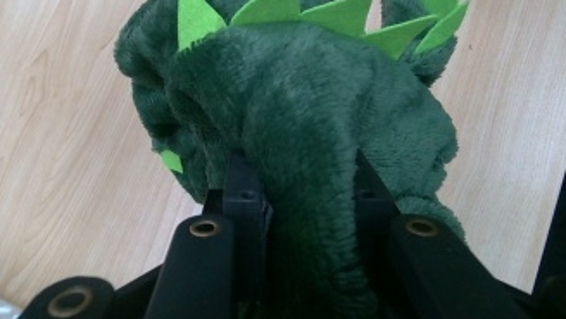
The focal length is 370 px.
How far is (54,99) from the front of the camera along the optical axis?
29.4 cm

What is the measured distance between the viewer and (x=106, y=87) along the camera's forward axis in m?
0.292

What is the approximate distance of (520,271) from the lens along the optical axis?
263 millimetres

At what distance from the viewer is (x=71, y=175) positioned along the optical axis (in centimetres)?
28.7

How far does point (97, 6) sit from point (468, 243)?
1.119 feet

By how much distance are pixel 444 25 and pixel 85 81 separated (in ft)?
0.920

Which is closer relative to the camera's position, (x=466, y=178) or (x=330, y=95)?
(x=330, y=95)

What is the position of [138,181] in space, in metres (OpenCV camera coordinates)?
(-0.113, 0.018, 0.284)

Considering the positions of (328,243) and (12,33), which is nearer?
(328,243)

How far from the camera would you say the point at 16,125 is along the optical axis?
29.4 centimetres

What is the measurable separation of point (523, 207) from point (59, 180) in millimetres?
344

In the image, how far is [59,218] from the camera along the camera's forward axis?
11.21 inches

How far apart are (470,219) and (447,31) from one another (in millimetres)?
190

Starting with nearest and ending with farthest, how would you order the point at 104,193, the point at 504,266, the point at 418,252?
the point at 418,252 < the point at 504,266 < the point at 104,193

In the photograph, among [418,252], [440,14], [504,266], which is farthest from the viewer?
[504,266]

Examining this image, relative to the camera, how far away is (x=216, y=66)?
0.255 ft

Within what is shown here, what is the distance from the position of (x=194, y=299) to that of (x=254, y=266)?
0.022 m

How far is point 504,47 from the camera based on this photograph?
277 mm

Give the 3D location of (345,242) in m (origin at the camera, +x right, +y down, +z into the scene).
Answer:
(0.011, 0.015, 0.070)

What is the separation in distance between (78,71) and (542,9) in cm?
35.8

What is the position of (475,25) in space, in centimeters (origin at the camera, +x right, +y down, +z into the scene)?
(14.0, -9.8, 28.0)

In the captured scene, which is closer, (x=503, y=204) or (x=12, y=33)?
(x=503, y=204)

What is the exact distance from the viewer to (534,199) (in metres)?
0.267
